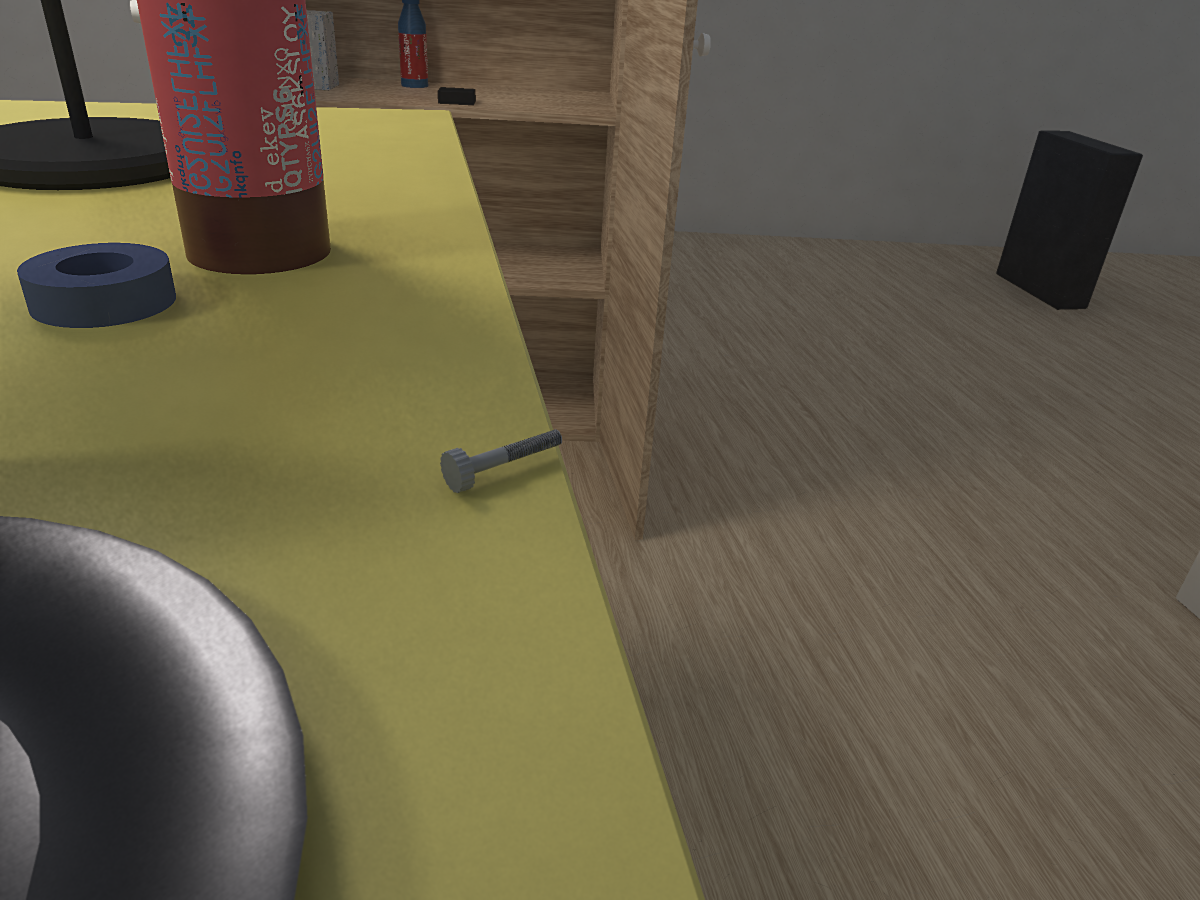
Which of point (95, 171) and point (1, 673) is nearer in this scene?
point (1, 673)

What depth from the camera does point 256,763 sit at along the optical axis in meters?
0.179

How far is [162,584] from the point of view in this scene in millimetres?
224

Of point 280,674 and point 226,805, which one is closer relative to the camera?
point 226,805

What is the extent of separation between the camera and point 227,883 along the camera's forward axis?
0.157 meters

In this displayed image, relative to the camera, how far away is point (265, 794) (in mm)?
173

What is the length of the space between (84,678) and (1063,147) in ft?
9.573

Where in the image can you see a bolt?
[465, 466]

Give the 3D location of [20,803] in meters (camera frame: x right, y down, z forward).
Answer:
(-0.119, 0.073, 0.178)

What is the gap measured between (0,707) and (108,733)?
3.2 cm

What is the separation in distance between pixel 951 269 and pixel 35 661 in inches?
119.85

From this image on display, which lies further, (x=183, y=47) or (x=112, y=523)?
(x=183, y=47)

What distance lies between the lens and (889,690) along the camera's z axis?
122.6 cm

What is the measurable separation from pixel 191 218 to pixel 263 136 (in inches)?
2.36

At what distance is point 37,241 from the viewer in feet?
1.573

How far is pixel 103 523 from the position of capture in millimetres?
267

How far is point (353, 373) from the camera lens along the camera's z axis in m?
0.363

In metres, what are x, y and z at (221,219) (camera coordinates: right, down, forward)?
(-0.191, -0.116, 0.439)
